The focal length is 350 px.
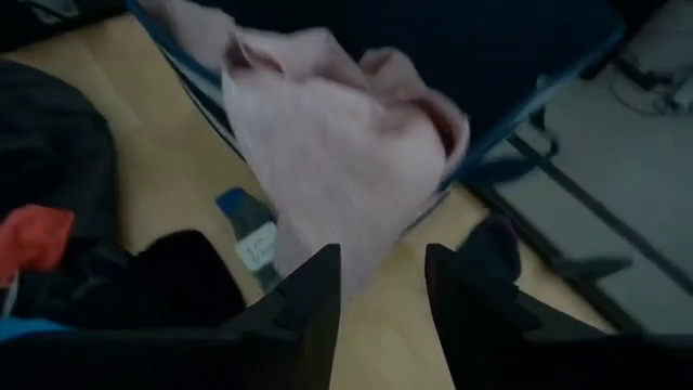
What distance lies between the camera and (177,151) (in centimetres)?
47.0

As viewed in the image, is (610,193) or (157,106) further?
(610,193)

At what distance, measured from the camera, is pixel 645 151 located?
1738 millimetres

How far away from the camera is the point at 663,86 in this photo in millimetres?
2006

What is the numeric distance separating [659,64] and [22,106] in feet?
8.975

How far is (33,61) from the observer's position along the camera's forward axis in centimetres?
50.8

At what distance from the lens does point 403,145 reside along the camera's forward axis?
18.9cm

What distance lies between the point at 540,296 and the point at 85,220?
1.733ft

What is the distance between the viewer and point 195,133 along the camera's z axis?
487mm

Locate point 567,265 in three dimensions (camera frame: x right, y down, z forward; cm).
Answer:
(27.9, 9.0, 45.0)

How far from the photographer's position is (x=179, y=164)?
0.462 m

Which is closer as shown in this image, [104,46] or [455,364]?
[455,364]

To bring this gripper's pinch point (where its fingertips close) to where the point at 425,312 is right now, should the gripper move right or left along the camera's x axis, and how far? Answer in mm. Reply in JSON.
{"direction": "right", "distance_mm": 76}

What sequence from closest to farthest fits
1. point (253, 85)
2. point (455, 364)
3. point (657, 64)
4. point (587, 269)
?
point (455, 364) → point (253, 85) → point (587, 269) → point (657, 64)

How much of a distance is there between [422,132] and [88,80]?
54.0 centimetres

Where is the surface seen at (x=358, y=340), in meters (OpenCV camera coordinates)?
(0.009, 0.160, 0.389)

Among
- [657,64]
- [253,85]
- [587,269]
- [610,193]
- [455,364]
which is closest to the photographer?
[455,364]

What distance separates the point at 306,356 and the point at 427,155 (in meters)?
0.149

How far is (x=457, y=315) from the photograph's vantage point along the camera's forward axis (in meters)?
0.081

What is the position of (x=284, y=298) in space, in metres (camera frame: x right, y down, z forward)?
(-0.013, 0.020, 0.069)

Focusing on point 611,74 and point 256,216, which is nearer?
point 256,216

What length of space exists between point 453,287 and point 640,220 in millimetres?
1903

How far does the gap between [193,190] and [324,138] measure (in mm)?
309

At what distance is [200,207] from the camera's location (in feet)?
1.435

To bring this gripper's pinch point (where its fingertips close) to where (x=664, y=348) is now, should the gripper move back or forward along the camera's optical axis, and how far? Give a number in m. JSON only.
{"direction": "back", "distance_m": 0.074}

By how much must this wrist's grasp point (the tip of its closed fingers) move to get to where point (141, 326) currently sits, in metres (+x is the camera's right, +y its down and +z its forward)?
(-0.180, 0.087, 0.172)

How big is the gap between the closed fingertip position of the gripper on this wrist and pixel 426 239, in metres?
0.359
